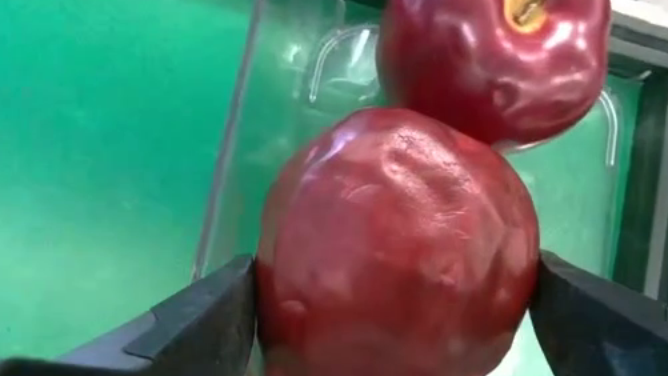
Looking through the camera, the spot at pixel <466, 318> is about eight centimetres away.
The direct distance between the spot at pixel <259, 116> and the spot at pixel <488, 150> works out to twelve centimetres.
The spot at pixel <526, 26> has a depth from the camera of thirteen centimetres.
The spot at pixel <395, 367> lies at roughly eight centimetres from the camera.
The camera sees the spot at pixel <294, 218> at a depth of nine centimetres.
